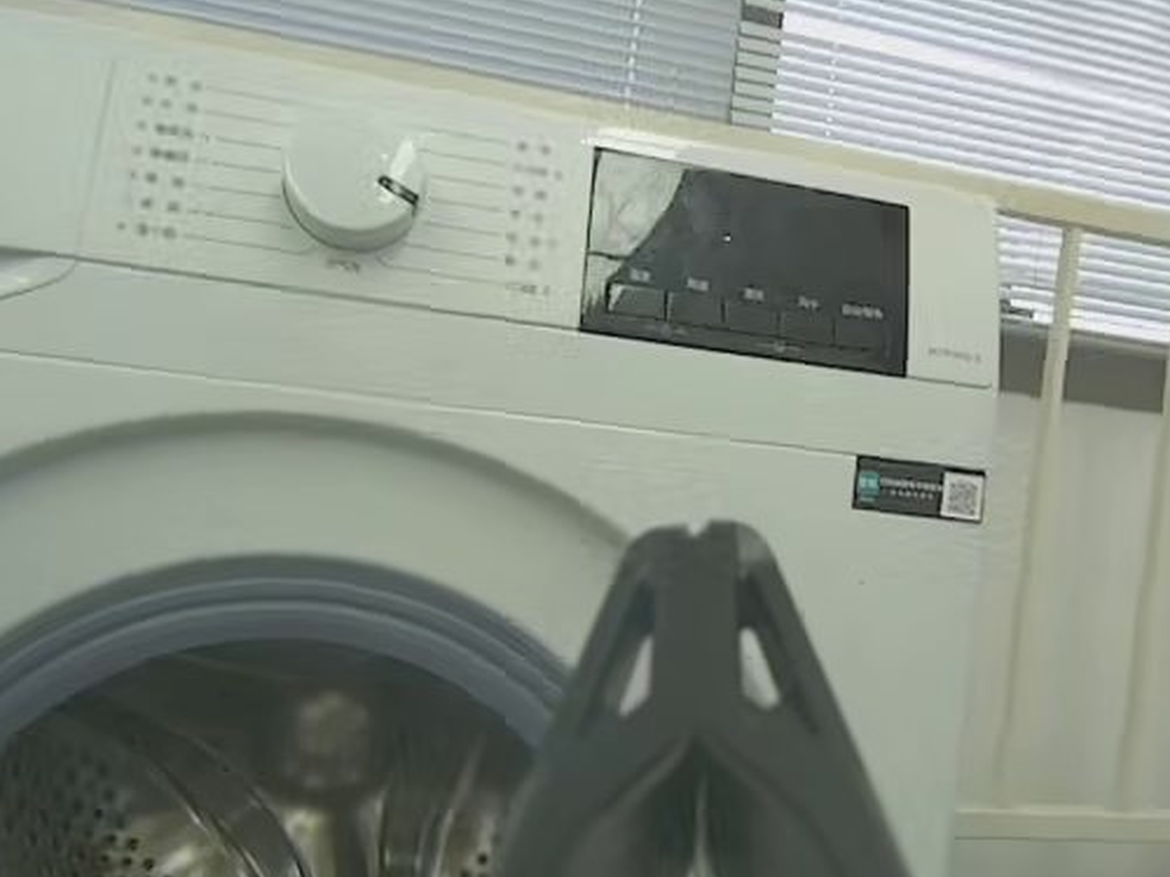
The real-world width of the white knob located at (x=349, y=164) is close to 5.0 cm.
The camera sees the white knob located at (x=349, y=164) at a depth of 44.0 cm.
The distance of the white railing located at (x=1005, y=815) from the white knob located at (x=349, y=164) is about 118.3 cm.
